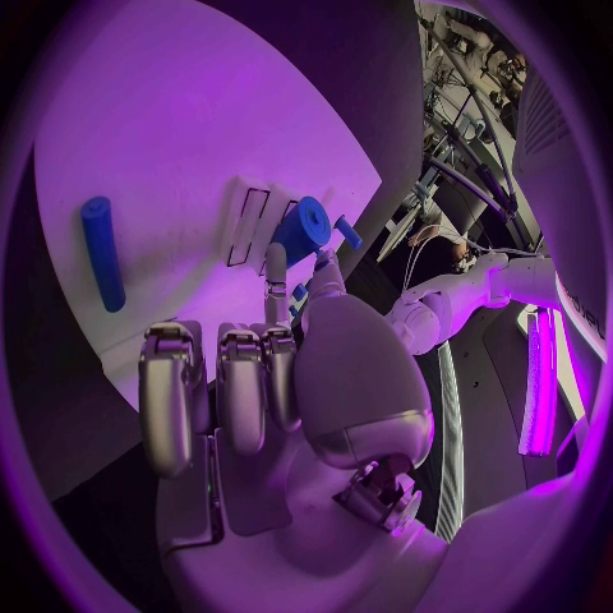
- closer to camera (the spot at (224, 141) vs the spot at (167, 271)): spot at (224, 141)
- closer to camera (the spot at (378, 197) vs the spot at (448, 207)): spot at (378, 197)
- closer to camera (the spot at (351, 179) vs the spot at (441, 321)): spot at (351, 179)
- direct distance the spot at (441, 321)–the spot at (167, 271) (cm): 42.6
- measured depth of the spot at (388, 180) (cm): 29.2
